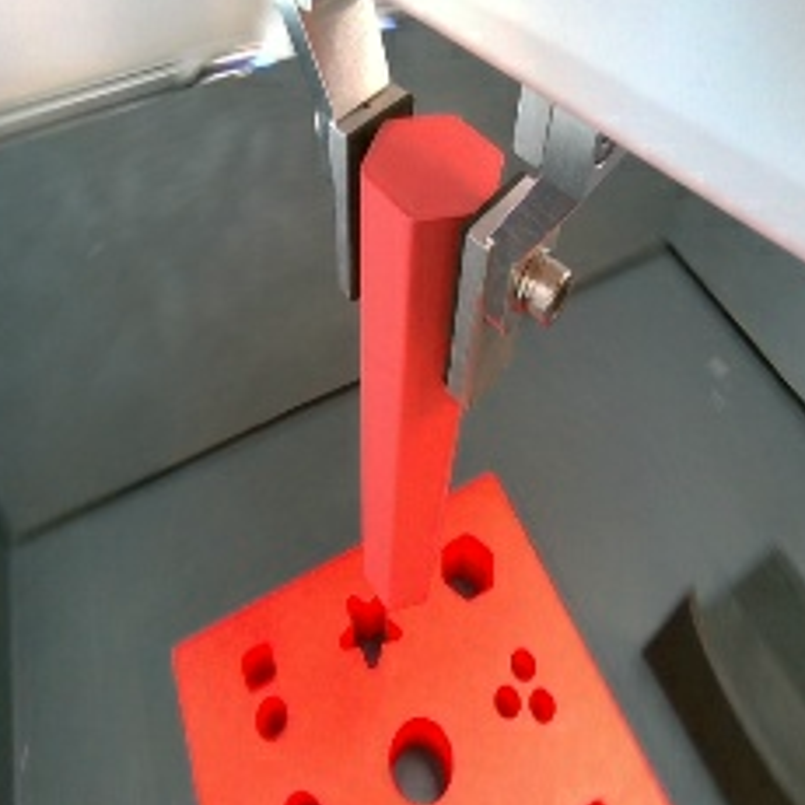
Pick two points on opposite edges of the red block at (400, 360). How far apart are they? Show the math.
Physical span ≈ 14.1 cm
Edge pixels: (366, 571), (440, 118)
Span in the image = sqrt((440 - 366)^2 + (571 - 118)^2) = 459 px
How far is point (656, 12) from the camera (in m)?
0.07
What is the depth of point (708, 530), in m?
0.42
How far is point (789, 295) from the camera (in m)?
0.47
